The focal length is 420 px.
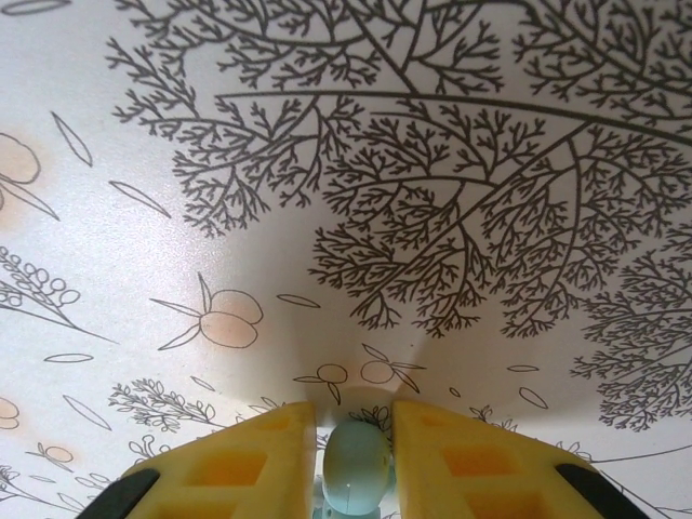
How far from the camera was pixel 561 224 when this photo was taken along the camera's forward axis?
0.212ft

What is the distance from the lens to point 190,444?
0.232ft

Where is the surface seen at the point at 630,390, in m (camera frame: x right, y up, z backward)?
(0.057, -0.027, -0.084)

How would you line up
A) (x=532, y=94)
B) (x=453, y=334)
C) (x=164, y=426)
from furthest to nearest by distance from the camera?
1. (x=164, y=426)
2. (x=453, y=334)
3. (x=532, y=94)

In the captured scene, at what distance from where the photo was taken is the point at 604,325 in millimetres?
75

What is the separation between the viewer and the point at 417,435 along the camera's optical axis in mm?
73

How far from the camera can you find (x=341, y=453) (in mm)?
89

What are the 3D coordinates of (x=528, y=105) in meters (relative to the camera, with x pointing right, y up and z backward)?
(0.024, 0.020, -0.055)

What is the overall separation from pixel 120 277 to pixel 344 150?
47mm

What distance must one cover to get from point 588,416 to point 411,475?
4.5 centimetres

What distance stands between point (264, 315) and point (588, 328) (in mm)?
59

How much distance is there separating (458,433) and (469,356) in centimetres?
1.5

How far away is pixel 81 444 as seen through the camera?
4.16 inches

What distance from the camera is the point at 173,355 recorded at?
85mm

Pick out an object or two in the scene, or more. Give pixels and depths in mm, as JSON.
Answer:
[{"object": "pale earbud", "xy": [357, 480], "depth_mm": 88}]

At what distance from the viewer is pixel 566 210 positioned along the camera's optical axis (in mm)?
63

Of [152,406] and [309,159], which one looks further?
[152,406]
